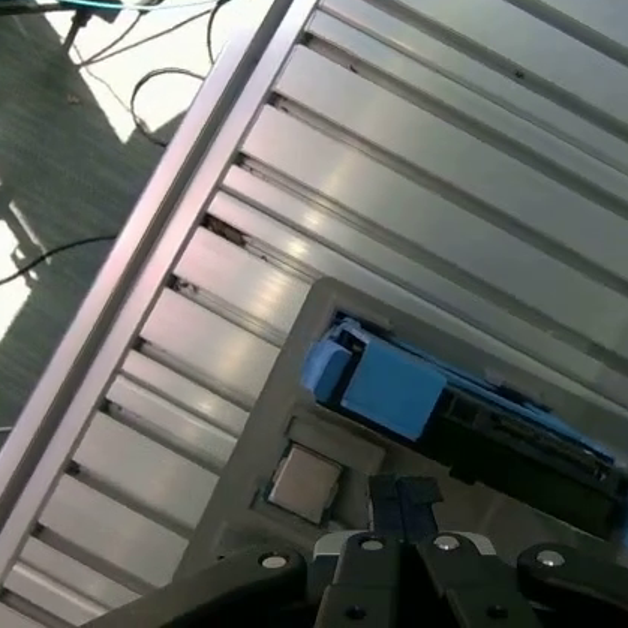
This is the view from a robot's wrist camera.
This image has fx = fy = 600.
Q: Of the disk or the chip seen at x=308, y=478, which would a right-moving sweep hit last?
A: the disk
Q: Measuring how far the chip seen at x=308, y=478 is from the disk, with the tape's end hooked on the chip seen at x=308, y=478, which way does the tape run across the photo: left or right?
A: right
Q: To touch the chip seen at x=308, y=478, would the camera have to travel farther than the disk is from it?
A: yes
